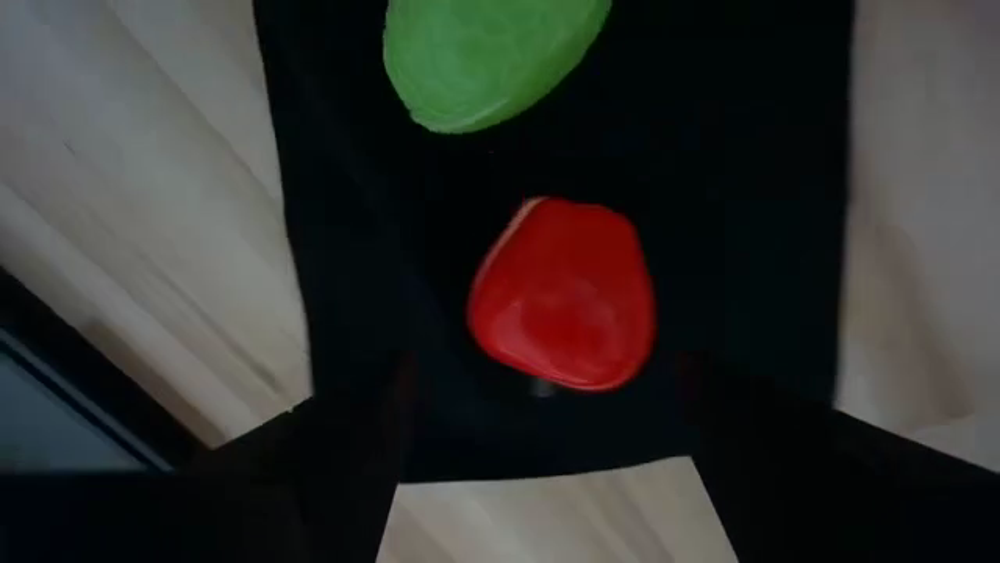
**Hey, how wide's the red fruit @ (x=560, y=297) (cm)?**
That'd be about 5.2 cm.

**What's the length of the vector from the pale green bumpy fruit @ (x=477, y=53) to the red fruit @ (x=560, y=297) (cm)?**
About 6.4 cm apart.

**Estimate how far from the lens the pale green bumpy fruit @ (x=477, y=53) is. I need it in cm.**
The pale green bumpy fruit @ (x=477, y=53) sits about 10.9 cm away.

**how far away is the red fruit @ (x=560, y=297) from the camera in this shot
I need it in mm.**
The camera is 137 mm from the red fruit @ (x=560, y=297).

